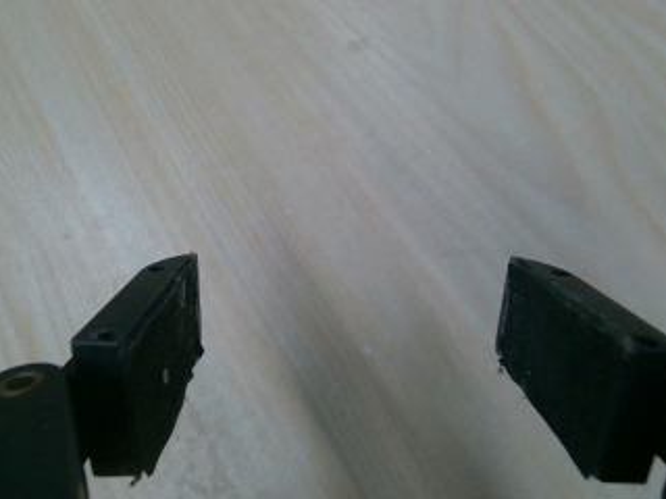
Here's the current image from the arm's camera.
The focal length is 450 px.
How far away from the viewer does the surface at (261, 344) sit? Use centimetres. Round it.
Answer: Roughly 14 cm
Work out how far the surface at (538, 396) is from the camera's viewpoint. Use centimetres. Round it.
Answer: Roughly 9 cm
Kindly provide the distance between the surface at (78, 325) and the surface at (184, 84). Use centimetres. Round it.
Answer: Roughly 9 cm
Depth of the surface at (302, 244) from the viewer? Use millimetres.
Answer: Roughly 144 mm
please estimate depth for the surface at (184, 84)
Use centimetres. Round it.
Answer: Roughly 16 cm
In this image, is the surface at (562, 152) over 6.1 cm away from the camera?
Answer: Yes
